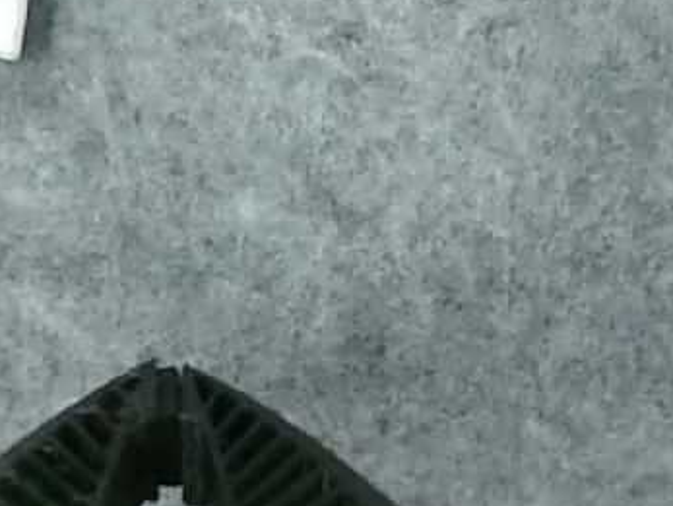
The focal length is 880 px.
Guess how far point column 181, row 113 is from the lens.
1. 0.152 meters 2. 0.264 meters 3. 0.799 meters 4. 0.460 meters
1. 0.152 meters
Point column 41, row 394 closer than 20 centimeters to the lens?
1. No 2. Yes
2. Yes
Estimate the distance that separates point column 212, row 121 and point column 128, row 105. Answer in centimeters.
1.5 centimeters
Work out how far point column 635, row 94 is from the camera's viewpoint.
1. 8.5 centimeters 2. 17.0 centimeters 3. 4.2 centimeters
2. 17.0 centimeters
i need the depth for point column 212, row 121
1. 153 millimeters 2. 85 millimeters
1. 153 millimeters
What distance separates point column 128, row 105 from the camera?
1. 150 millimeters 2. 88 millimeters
1. 150 millimeters
